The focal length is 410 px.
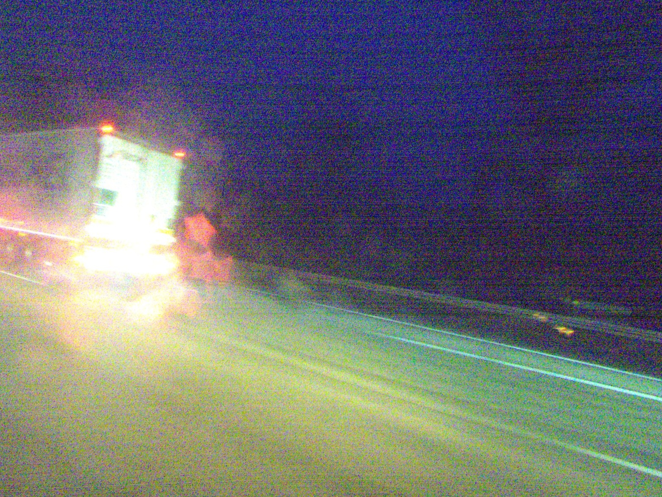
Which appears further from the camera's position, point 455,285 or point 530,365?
point 455,285

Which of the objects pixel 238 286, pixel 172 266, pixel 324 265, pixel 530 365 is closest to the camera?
pixel 530 365

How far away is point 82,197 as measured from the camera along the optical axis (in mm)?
10873

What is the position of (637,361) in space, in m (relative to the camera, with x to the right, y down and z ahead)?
(8.84, 3.14, 11.49)

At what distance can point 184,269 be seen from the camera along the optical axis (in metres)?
12.2

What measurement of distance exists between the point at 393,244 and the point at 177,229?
60.0 ft

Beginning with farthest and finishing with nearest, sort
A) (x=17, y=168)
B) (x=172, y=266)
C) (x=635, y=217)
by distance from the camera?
(x=635, y=217) → (x=17, y=168) → (x=172, y=266)

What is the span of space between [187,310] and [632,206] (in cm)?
2527

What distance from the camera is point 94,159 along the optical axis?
10641 millimetres

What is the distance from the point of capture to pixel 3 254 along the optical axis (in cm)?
1317

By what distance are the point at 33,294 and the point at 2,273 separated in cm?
381

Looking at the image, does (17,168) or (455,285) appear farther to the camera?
(455,285)

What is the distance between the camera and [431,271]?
71.7ft

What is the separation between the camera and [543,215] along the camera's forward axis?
2010 centimetres

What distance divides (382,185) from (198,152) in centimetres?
2064

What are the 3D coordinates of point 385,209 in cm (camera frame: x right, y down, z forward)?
(367, -251, 2751)

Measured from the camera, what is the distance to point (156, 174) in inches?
436

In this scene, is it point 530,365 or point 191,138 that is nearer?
point 530,365

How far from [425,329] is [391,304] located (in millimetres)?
5890

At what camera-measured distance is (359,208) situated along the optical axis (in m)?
28.5

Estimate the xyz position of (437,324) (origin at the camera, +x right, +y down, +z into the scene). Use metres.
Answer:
(3.03, 2.09, 11.55)

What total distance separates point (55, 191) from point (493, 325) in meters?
14.1

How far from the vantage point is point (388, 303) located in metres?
17.5
